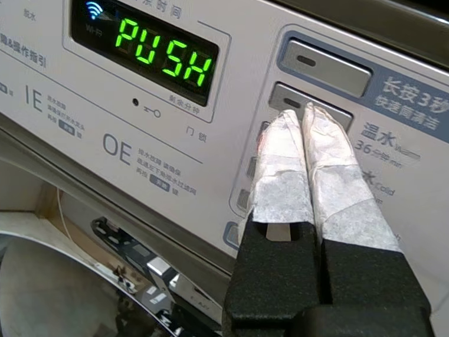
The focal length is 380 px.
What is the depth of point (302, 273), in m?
0.08
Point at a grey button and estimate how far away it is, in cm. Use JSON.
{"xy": [309, 60], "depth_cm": 12.6}
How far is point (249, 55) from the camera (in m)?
0.13
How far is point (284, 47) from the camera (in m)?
0.13
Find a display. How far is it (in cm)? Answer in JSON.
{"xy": [170, 56], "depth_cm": 14.9}
